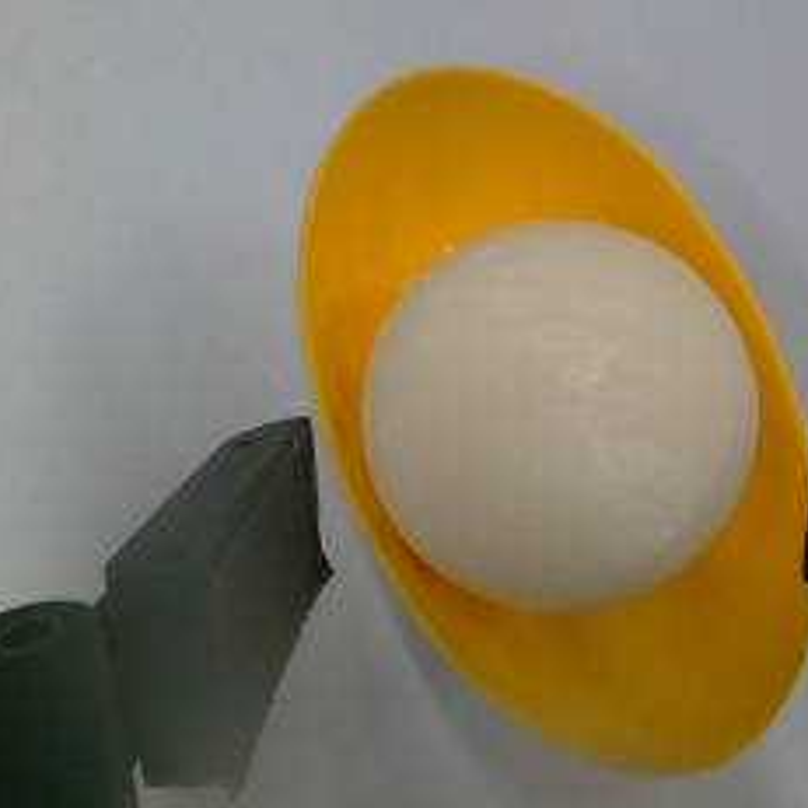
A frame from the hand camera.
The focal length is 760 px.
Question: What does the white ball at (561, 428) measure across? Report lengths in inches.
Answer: 2.6 inches

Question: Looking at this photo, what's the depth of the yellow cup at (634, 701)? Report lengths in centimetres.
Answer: 12.8 centimetres

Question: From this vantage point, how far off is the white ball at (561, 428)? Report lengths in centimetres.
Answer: 11.7 centimetres

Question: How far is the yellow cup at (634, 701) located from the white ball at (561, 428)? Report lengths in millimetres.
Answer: 49 millimetres

